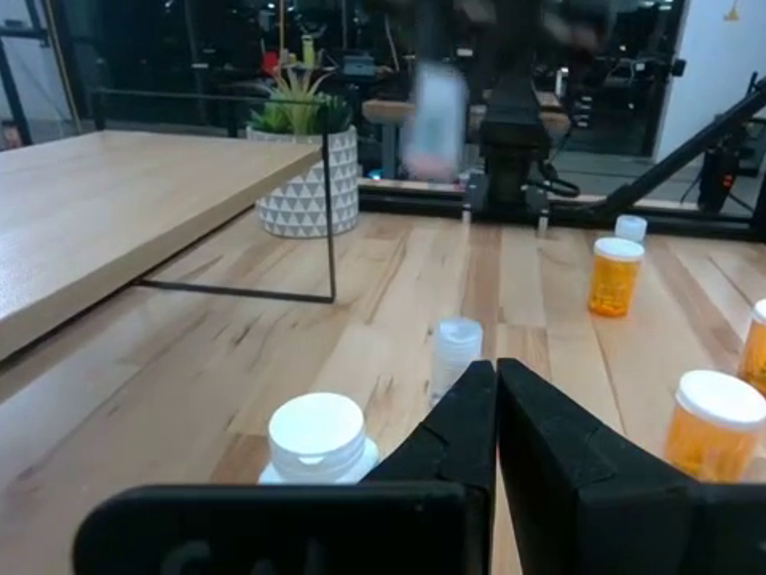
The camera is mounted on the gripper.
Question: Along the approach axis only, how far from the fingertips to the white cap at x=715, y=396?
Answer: 14.1 cm.

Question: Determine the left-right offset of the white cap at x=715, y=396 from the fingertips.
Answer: 13.2 cm right.

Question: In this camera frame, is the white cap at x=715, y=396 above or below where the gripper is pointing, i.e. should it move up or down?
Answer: Down.

